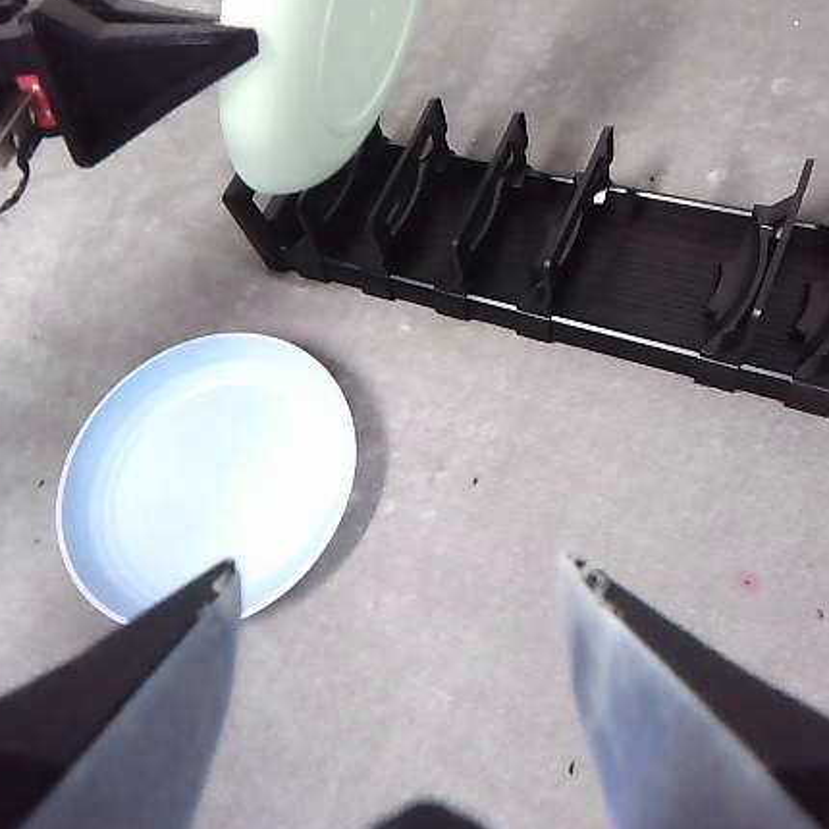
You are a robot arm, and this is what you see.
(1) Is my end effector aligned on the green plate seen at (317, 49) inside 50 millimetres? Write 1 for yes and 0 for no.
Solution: 0
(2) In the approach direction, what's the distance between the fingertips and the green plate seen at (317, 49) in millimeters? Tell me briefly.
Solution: The green plate seen at (317, 49): 299 millimetres.
